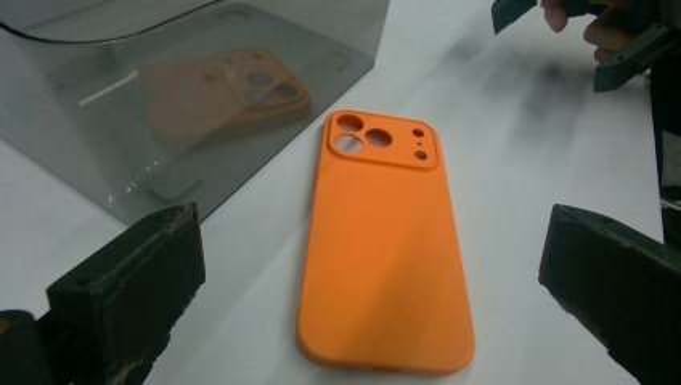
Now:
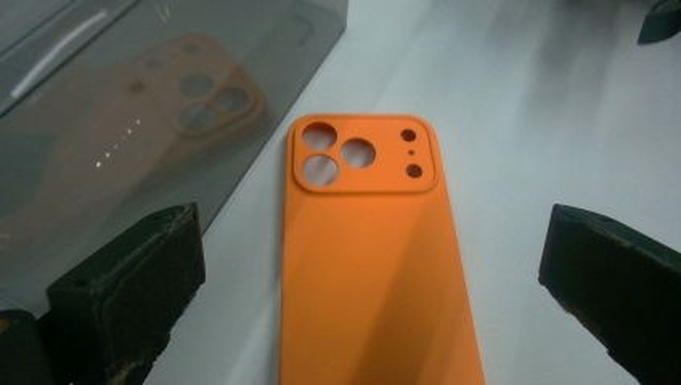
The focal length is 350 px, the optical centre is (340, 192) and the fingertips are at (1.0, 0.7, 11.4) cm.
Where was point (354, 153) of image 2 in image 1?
[376, 140]
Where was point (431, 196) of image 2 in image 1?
[433, 174]
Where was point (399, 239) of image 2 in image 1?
[406, 198]
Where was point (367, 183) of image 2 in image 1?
[384, 157]
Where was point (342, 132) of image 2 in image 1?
[368, 123]
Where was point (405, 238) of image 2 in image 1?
[411, 197]
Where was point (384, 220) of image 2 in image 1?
[396, 183]
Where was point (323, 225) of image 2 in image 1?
[348, 179]
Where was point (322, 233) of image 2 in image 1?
[346, 184]
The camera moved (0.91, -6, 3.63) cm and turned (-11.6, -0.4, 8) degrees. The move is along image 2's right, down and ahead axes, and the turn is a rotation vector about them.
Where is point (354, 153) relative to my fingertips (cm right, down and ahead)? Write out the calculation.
In image 1: (376, 140)
Lens distortion: small
Corrected for the turn = (376, 140) rotated by (11.6, 0.4, -8) degrees = (367, 59)
Parallax in y = 59 - 153 = -94 px
Pixels from centre = 59 - 192 = -133 px
Depth = (focal length * move down - pixels from centre * move ahead) / parallax = (350 * (-6) - (-133) * 3.63) / (-94) = (-2100 - (-482.79)) / (-94) = -1617.21 / (-94) = 17.2 cm
Right of the camera = (x - centre x) * depth / focal length = (354 - 340) * 17.2 / 350 = 0.7 cm
Down from the camera = (y - centre y) * depth / focal length = (153 - 192) * 17.2 / 350 = -1.9 cm
Offset = (right, down, depth) - fingertips = (0.7, -1.9, 17.2) - (1.0, 0.7, 11.4) = (-0.3, -2.6, 5.8) cm
Would closing now pinch that exact spot? no
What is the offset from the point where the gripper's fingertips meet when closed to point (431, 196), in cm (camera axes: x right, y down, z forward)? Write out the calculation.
In image 1: (433, 174)
Lens distortion: small
Corrected for the turn = (433, 174) rotated by (11.6, 0.4, -8) degrees = (430, 88)
Parallax in y = 88 - 196 = -108 px
Pixels from centre = 88 - 192 = -104 px
Depth = (focal length * move down - pixels from centre * move ahead) / parallax = (350 * (-6) - (-104) * 3.63) / (-108) = (-2100 - (-377.52)) / (-108) = -1722.48 / (-108) = 15.9 cm
Right of the camera = (x - centre x) * depth / focal length = (431 - 340) * 15.9 / 350 = 4.1 cm
Down from the camera = (y - centre y) * depth / focal length = (196 - 192) * 15.9 / 350 = 0.2 cm
Offset = (right, down, depth) - fingertips = (4.1, 0.2, 15.9) - (1.0, 0.7, 11.4) = (3.1, -0.5, 4.5) cm
Would closing now pinch that exact spot? no
